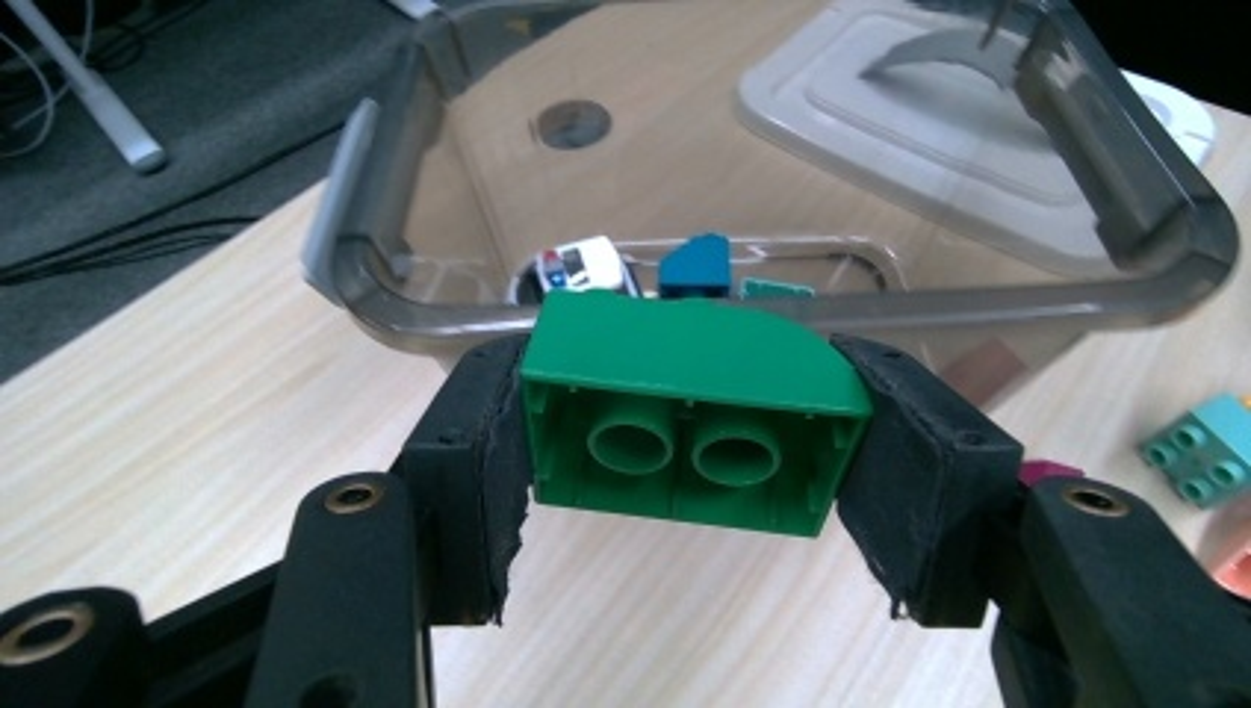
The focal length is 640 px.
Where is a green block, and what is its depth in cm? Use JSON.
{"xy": [694, 414], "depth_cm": 9.5}
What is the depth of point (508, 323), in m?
0.158
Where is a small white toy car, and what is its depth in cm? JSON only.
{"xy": [585, 266], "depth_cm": 28.1}
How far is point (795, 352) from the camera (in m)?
0.097
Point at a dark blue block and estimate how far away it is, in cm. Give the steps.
Location: (694, 266)
Endpoints: (659, 265), (730, 265)
Size in pixels = 730 - 659 = 71 px
True size ≈ 3.2 cm
Distance from the camera = focal length * true size / size in pixels = 640 * 3.2 / 71 = 28.8 cm
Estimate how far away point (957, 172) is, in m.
0.356
